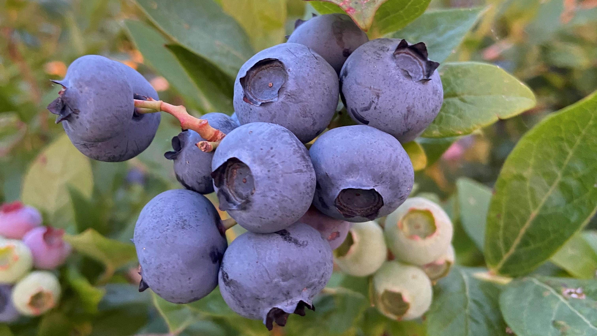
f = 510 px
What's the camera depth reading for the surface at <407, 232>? Around 0.097 metres
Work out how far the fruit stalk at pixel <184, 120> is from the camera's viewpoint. Around 0.065 metres
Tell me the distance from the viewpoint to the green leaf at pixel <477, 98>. Around 0.085 metres
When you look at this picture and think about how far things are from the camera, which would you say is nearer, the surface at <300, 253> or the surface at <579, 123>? The surface at <300, 253>
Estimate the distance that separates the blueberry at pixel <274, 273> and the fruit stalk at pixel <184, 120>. Around 0.022 metres
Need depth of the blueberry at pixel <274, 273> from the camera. Around 0.061 metres
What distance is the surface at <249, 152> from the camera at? Around 0.058 metres
